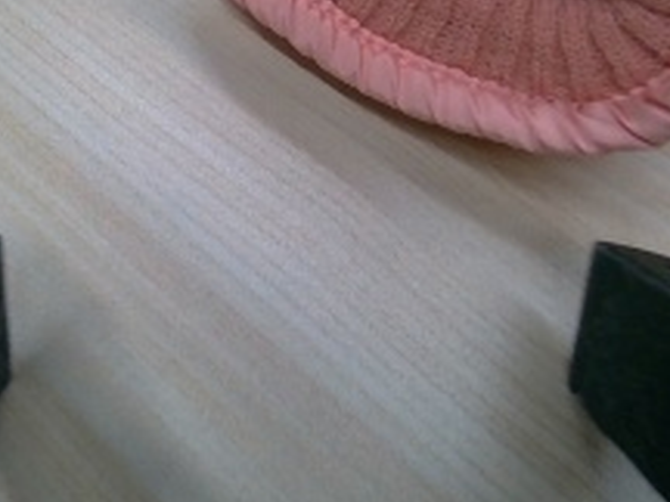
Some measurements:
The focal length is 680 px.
> Would the surface at [342, 385] be more than 60 mm from the camera in this shot?
yes
> camera to the surface at [569, 181] distance pls
No need to be exact.
123 mm
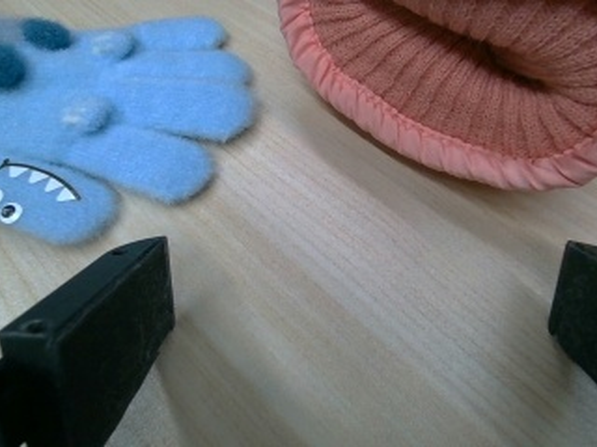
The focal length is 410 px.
> Would the surface at [306, 183] be more than 90 mm from the camera in this shot?
yes
> camera to the surface at [174, 313] distance pls
No need to be exact.
101 mm
